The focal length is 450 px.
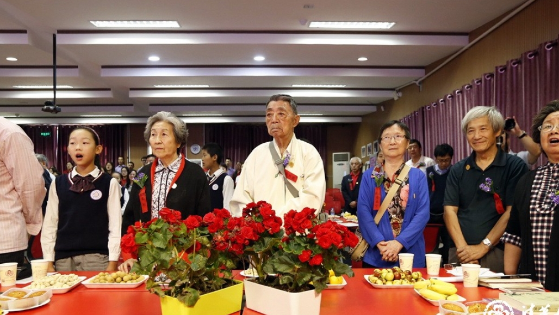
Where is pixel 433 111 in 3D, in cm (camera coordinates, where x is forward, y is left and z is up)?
(785, -270, 80)

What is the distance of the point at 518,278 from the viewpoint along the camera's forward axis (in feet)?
6.42

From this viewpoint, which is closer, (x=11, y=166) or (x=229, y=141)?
(x=11, y=166)

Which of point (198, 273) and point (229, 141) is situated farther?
point (229, 141)

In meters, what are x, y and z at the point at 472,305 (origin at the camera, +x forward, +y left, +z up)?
(1.54, -0.66, -0.51)

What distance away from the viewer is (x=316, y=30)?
6.53m

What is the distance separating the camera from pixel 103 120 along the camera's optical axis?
14068mm

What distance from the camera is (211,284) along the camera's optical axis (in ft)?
5.22

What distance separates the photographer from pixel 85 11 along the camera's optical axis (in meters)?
5.48

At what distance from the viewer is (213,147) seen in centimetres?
532

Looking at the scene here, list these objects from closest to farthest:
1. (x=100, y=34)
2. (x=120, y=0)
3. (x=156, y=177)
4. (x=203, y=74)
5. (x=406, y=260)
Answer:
(x=406, y=260), (x=156, y=177), (x=120, y=0), (x=100, y=34), (x=203, y=74)

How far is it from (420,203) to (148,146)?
44.4 ft

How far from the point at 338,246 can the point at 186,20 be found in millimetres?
5161

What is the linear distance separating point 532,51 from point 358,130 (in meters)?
10.4

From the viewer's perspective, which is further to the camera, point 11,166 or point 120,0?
point 120,0

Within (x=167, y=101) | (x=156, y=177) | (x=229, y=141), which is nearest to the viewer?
(x=156, y=177)

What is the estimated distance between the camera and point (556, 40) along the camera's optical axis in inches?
172

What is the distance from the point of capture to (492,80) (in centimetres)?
573

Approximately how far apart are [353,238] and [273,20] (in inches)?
194

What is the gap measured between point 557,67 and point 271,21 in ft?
11.2

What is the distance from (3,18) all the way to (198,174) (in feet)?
15.7

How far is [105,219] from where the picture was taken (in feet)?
8.61

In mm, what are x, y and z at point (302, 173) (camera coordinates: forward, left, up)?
(2589, -134, -89)
